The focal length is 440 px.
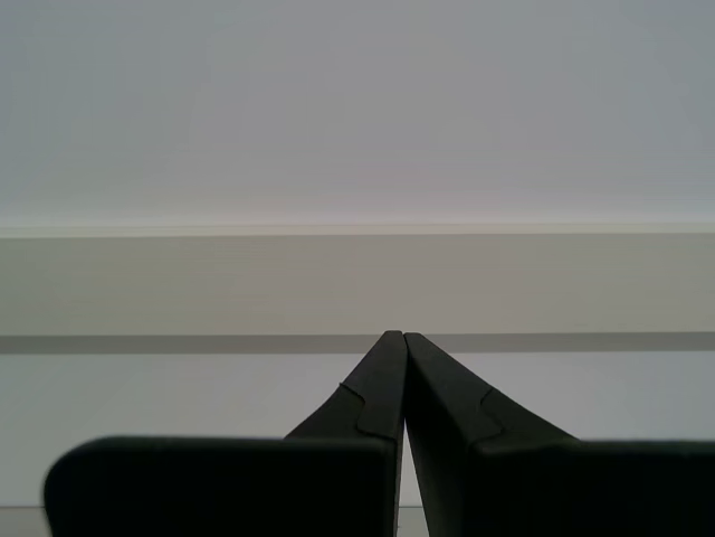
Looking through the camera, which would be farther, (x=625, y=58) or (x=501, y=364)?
(x=501, y=364)

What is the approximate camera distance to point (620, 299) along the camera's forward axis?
389 millimetres

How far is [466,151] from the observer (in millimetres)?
366

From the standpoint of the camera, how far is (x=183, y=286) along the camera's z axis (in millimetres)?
398

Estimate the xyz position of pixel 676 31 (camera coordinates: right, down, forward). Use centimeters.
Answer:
(24.3, -17.8, 33.2)

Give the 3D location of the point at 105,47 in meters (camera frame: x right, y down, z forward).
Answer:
(-0.200, -0.174, 0.346)

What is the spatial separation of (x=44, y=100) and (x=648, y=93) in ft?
1.62

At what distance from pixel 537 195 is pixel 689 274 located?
0.499ft

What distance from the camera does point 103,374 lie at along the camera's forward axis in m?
0.43

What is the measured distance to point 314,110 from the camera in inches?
14.09

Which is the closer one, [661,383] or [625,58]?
[625,58]

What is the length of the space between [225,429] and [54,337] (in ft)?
0.62

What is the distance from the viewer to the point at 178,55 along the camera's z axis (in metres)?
0.35

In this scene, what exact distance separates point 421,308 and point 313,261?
0.11m

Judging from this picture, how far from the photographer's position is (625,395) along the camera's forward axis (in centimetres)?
41.2

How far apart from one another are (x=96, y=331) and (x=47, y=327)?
0.157 feet

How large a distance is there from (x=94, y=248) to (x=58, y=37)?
0.563ft

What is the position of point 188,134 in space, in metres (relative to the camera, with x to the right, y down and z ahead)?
(-0.142, -0.110, 0.367)

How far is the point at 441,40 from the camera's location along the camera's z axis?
0.34 meters

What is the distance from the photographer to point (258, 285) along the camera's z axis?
39.5 cm
